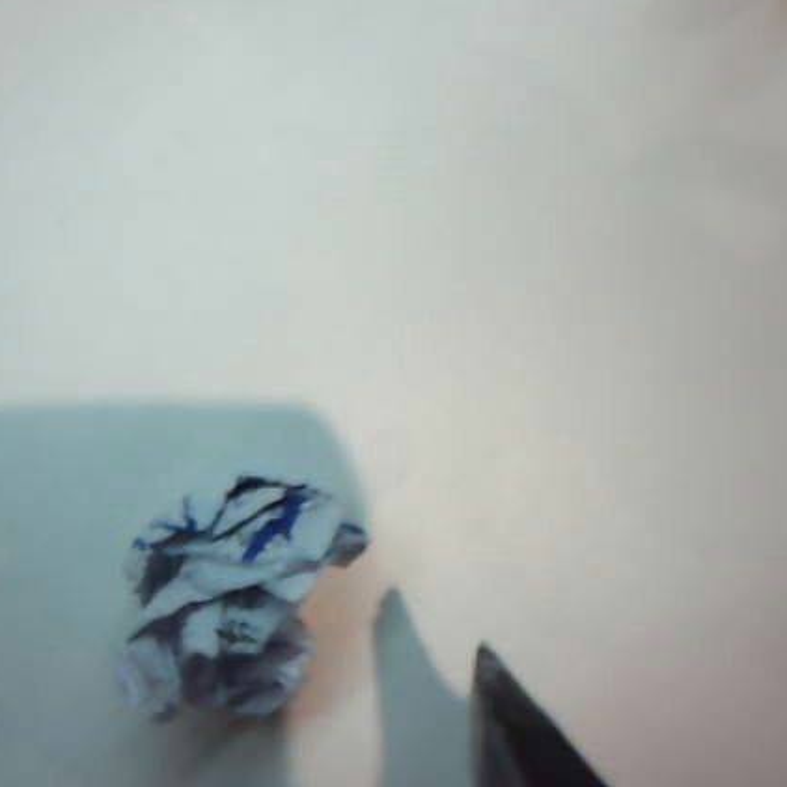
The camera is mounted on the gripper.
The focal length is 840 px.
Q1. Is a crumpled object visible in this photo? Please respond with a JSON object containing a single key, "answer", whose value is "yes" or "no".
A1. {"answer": "yes"}

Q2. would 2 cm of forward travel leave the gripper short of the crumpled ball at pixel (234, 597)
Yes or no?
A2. yes

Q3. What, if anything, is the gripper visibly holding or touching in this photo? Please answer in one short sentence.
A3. The gripper is not visibly holding or touching any object.

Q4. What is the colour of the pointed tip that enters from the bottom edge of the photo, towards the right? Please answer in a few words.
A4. Black or very dark grey

